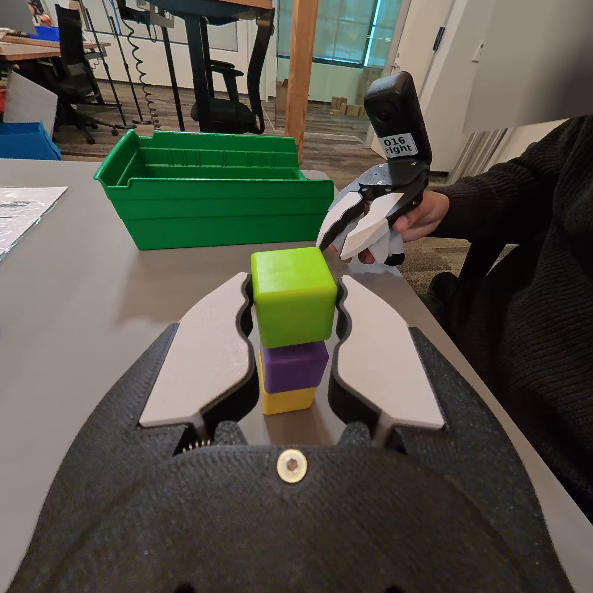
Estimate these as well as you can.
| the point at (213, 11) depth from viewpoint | 118.0 centimetres |
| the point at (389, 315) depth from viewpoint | 9.8 centimetres |
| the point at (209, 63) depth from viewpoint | 189.4 centimetres |
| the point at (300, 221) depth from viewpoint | 37.5 centimetres |
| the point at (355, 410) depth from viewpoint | 6.9 centimetres |
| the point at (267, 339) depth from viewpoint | 13.7 centimetres |
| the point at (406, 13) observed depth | 267.9 centimetres |
